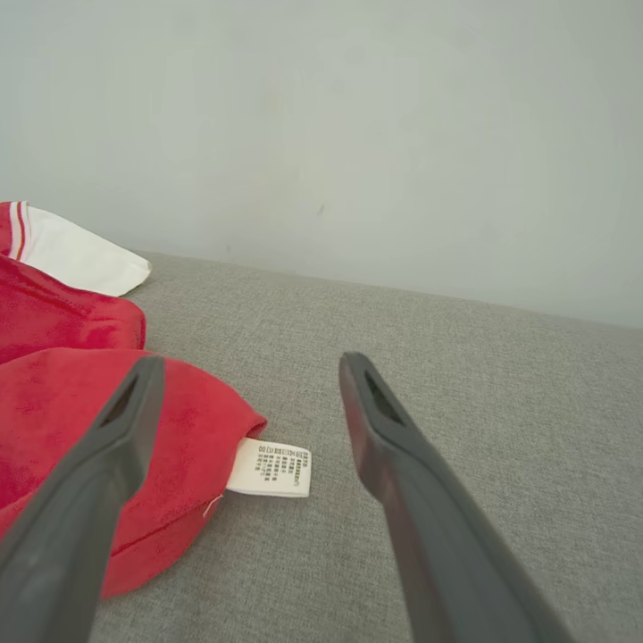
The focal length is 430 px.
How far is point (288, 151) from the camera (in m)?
0.475
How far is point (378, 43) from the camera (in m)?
0.395
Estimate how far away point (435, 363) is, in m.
0.268
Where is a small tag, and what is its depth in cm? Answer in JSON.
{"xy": [272, 465], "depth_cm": 18.1}
